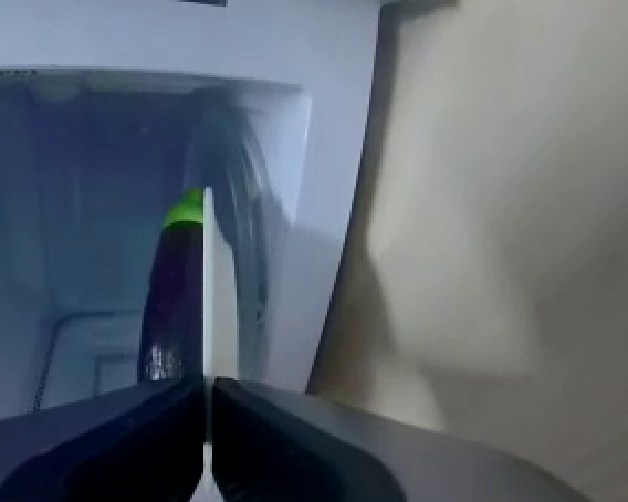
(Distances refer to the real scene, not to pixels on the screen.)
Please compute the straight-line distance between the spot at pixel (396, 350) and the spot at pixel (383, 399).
Around 1.2 in, point to point.
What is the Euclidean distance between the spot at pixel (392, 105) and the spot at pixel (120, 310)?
Roughly 16.0 in in a straight line.
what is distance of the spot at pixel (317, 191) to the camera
About 6.6 in from the camera.
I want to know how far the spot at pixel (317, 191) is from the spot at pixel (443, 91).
Approximately 3.0 in.
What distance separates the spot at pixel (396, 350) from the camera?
Approximately 7.2 in.
